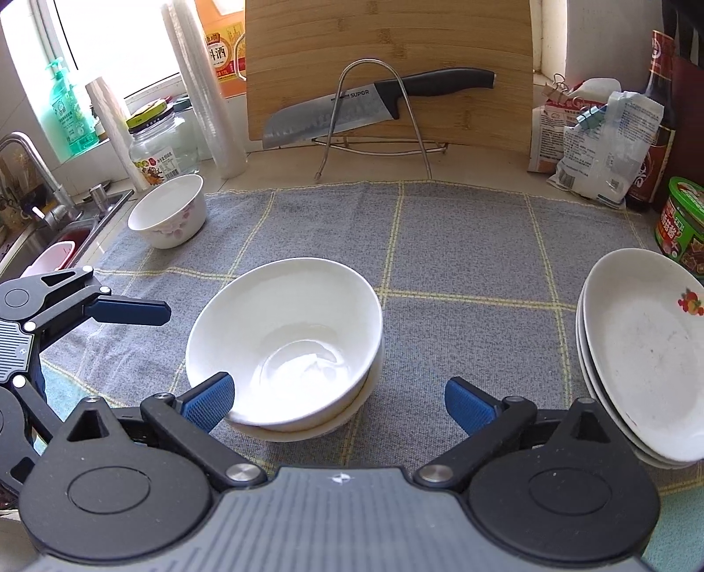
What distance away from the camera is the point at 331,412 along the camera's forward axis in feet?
0.45

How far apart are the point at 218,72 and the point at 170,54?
0.887 feet

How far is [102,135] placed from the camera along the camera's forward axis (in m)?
0.54

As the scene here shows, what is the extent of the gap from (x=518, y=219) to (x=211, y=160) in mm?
513

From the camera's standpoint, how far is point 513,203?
316 millimetres

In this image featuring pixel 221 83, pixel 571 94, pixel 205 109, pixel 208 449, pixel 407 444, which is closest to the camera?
pixel 208 449

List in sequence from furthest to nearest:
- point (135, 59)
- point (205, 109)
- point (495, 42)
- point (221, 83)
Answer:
point (135, 59) > point (221, 83) > point (205, 109) > point (495, 42)

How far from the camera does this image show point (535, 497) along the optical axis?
0.04m

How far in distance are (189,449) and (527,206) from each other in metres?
0.37

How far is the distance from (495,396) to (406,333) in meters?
0.08

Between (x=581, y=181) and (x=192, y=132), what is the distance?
0.57 metres

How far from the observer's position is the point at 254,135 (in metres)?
0.40

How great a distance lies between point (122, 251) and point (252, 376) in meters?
0.36

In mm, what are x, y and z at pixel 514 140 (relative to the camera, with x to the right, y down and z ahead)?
(190, -176, 289)

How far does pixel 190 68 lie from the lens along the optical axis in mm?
319

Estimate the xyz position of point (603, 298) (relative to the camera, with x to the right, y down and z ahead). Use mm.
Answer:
(203, -2, 193)

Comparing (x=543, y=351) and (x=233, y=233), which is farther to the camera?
(x=233, y=233)

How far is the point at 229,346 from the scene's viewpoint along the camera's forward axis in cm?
18.6

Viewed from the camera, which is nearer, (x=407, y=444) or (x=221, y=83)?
(x=407, y=444)

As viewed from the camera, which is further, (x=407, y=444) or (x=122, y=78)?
(x=122, y=78)

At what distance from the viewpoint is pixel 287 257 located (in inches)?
12.47

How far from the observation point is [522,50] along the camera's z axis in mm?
230

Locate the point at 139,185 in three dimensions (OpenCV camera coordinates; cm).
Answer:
(-38.1, -22.1, 50.8)
